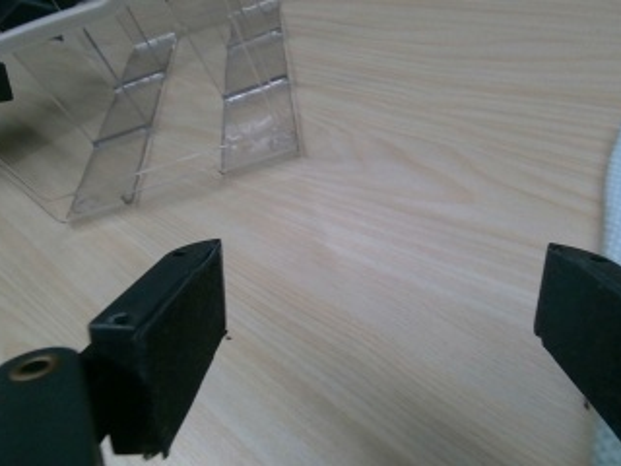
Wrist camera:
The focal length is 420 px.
- the point at 501,346 depth value: 5.4 inches
- the organizer located at 171,107 depth value: 12.4 inches
- the point at 515,162 depth value: 7.4 inches
- the point at 424,233 depth value: 7.0 inches
- the point at 573,389 depth value: 4.8 inches
- the point at 90,311 depth value: 8.0 inches
- dist the point at 78,204 to the organizer located at 171,107: 3.9 inches
